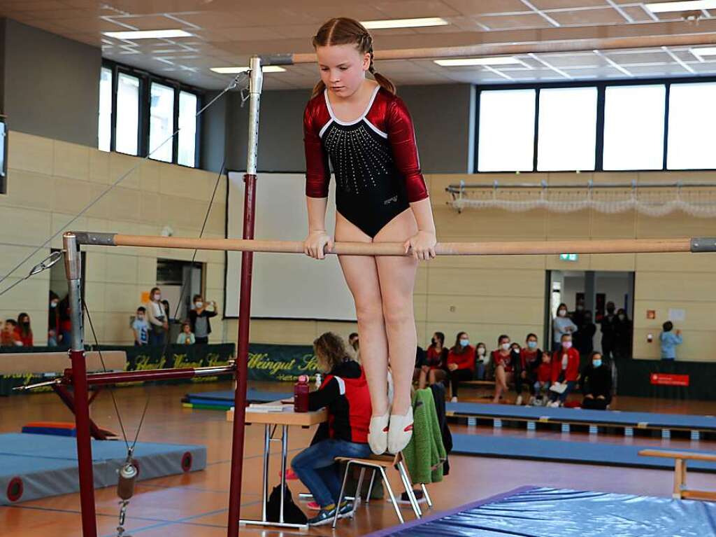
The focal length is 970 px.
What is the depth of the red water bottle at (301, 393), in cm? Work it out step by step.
Endpoints: (302, 375), (300, 412)
True span ≈ 31.4 cm
Span in the image = sqrt((302 - 300)^2 + (412 - 375)^2) = 37 px
Depth = focal length * true span / span in the image = 970 * 31.4 / 37 = 823.2 cm
